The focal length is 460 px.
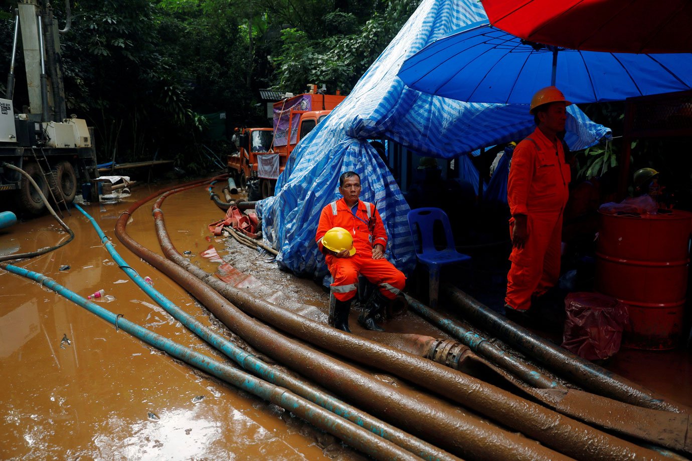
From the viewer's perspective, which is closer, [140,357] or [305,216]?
[140,357]

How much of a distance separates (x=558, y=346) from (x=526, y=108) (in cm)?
376

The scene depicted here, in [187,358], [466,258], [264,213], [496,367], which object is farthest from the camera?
[264,213]

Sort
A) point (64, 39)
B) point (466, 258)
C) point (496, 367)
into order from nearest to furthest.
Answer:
point (496, 367) < point (466, 258) < point (64, 39)

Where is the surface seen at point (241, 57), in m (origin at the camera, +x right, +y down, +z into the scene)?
(-5.29, -8.82, 23.20)

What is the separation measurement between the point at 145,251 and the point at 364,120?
12.0 feet

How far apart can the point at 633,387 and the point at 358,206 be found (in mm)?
2338

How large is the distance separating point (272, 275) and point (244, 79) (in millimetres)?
20306

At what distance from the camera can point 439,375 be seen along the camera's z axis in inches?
102

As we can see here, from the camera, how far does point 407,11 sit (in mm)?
12234

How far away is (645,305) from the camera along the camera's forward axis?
334 cm

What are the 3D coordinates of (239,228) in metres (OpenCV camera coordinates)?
(-1.82, -0.04, 7.79)

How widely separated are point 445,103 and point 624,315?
3.48 m

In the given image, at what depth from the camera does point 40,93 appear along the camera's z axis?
10.6 metres

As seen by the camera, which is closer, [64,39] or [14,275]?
[14,275]

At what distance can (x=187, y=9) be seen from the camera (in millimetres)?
22719

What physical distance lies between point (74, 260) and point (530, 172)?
596 cm

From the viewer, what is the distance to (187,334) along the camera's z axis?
391 cm

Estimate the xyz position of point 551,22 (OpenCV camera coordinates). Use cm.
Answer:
(115, -116, 255)

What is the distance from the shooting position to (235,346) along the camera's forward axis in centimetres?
332

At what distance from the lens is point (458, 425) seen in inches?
86.8

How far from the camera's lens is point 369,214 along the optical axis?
404 centimetres

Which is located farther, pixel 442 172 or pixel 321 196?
pixel 442 172
